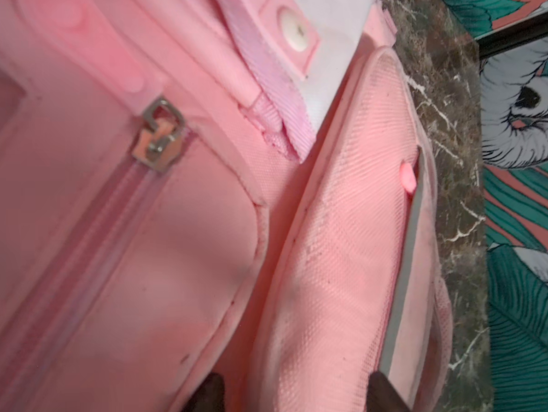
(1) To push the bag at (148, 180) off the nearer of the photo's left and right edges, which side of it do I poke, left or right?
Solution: Right.
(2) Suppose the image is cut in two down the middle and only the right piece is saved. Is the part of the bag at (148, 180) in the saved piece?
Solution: No.
